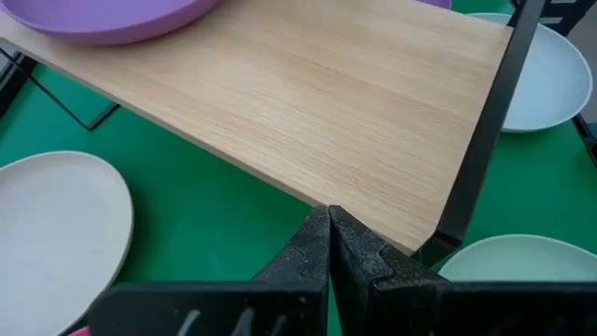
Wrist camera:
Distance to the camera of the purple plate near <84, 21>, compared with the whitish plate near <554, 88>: closer.
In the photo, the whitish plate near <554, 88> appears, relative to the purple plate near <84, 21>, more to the right.
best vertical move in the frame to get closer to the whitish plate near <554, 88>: up
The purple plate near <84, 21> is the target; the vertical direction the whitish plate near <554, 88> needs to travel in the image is up.
